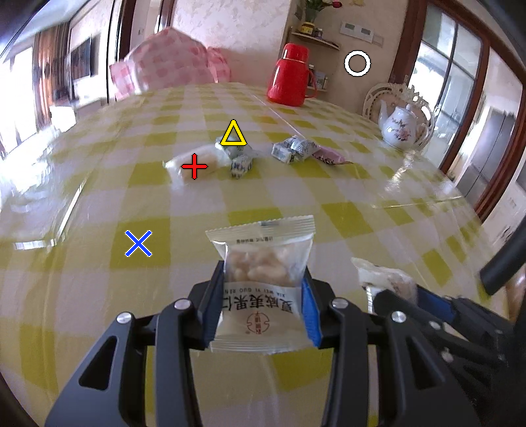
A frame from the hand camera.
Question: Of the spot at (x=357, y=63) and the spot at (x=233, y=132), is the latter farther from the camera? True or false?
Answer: false

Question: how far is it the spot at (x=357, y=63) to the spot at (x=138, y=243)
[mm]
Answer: 1623

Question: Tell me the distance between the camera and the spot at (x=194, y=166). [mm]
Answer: 230

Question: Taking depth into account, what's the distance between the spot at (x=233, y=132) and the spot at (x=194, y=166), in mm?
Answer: 161

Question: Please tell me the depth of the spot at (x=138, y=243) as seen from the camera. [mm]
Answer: 154

